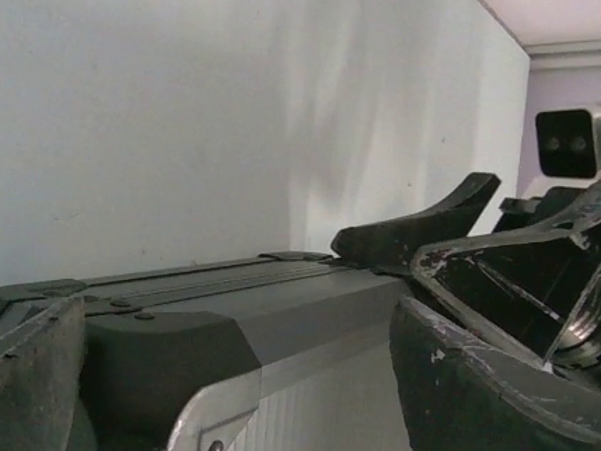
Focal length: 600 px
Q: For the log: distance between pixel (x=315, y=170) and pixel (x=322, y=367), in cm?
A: Around 19.8cm
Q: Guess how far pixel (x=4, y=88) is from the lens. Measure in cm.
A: Around 20.0cm
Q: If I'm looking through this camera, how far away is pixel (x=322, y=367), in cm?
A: Around 19.9cm
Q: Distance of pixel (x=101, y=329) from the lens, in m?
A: Around 0.134m
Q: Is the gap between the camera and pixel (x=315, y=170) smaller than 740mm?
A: Yes
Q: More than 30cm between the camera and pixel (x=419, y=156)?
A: Yes
